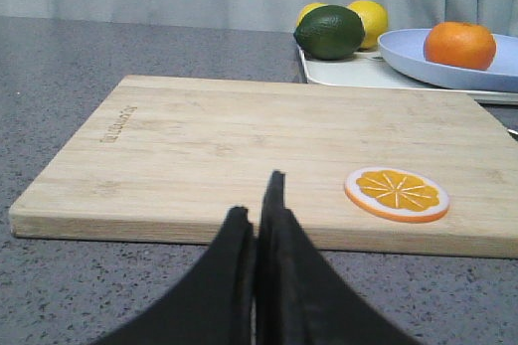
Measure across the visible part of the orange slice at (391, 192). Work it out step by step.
Actual size: about 5.8 cm
Edges: (345, 181), (448, 207)
Apparent size = sqrt((448 - 345)^2 + (207 - 181)^2) = 106 px
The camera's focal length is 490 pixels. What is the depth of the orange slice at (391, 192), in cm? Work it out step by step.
Depth = focal length * actual size / apparent size = 490 * 5.8 / 106 = 26.8 cm
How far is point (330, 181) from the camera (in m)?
0.300
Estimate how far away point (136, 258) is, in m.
0.246
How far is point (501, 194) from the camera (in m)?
0.298
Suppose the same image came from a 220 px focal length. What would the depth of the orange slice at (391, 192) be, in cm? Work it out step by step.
Depth = focal length * actual size / apparent size = 220 * 5.8 / 106 = 12.0 cm
